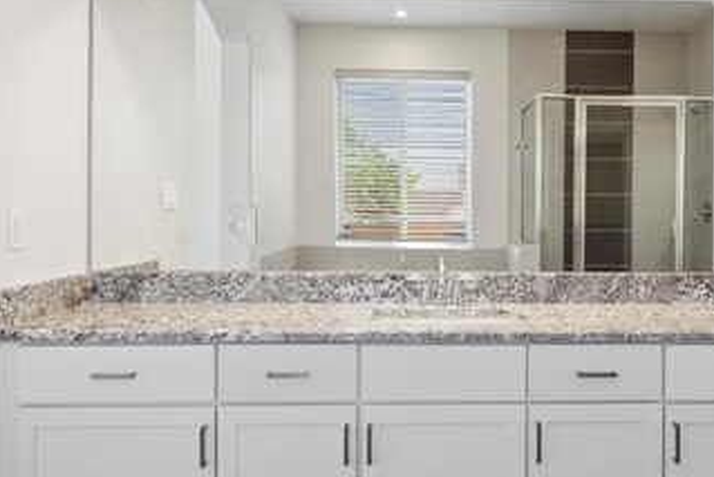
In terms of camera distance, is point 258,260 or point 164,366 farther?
point 258,260

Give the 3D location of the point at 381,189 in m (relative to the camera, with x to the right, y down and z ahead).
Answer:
(0.08, -0.16, 3.09)

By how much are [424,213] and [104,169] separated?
3.37 ft

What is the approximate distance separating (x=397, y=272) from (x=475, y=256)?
0.86 feet

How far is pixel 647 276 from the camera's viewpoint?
9.88ft

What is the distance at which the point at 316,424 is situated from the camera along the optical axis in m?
2.44

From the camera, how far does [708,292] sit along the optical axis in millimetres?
2993

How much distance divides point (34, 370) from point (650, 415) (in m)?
1.59

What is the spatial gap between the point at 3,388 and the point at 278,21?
1.38 m

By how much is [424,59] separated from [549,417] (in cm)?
129

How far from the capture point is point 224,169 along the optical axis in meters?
3.12

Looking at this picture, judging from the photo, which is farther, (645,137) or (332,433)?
(645,137)

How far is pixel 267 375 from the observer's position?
8.03 ft

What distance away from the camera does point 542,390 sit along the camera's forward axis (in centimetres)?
241

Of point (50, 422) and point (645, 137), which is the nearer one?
point (50, 422)

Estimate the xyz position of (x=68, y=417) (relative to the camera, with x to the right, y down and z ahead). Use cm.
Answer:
(-73, 45, 249)

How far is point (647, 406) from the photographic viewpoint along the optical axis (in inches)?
94.2

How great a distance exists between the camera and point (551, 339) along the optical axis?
2.40 metres

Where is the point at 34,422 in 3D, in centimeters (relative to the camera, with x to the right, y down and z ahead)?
(-81, 47, 250)

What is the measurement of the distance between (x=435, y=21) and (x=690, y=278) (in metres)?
1.20

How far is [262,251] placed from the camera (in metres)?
3.11
